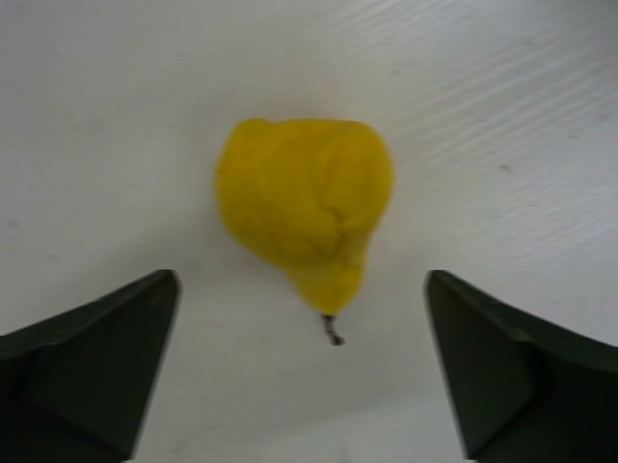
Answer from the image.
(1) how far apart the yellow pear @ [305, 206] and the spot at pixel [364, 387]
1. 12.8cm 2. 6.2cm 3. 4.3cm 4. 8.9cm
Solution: 1.
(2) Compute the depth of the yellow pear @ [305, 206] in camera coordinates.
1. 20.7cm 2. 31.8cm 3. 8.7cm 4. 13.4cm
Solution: 4.
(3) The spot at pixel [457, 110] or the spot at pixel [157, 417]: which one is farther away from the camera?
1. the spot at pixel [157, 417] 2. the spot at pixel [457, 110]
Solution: 1.
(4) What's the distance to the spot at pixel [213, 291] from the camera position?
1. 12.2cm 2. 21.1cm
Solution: 2.
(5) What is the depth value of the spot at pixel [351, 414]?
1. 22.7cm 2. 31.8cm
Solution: 1.
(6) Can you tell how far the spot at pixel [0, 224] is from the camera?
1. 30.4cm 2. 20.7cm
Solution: 2.
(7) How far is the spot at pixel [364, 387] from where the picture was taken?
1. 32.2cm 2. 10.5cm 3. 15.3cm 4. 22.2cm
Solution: 4.
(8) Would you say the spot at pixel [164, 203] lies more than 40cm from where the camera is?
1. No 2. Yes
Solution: 1.
